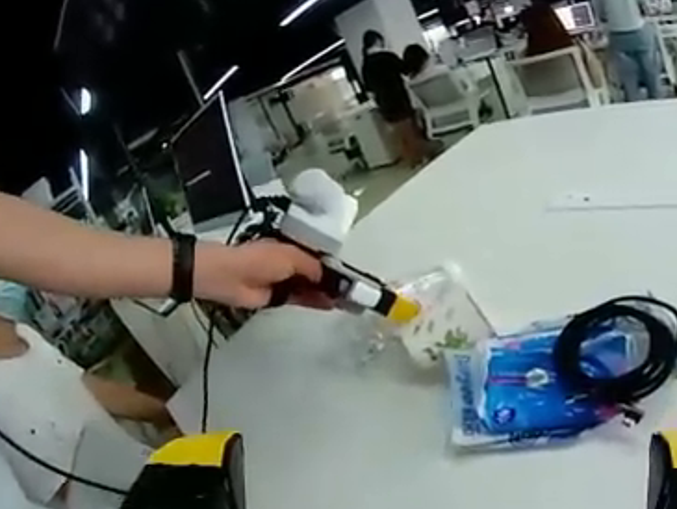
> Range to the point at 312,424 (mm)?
397
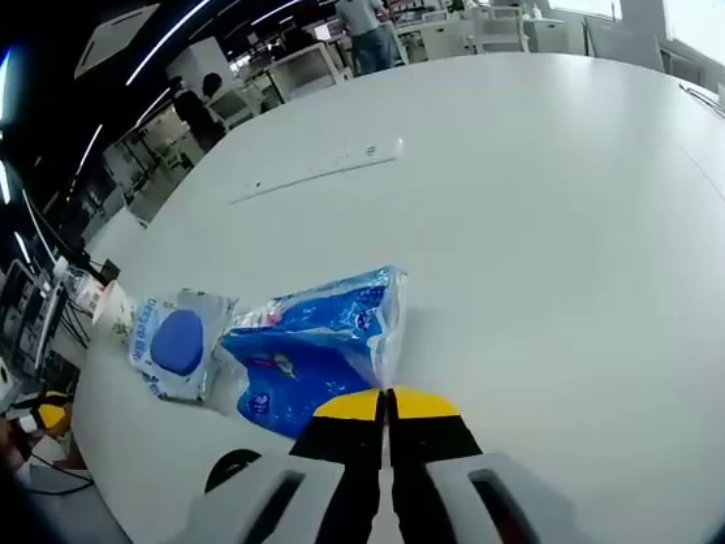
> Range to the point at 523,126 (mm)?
288
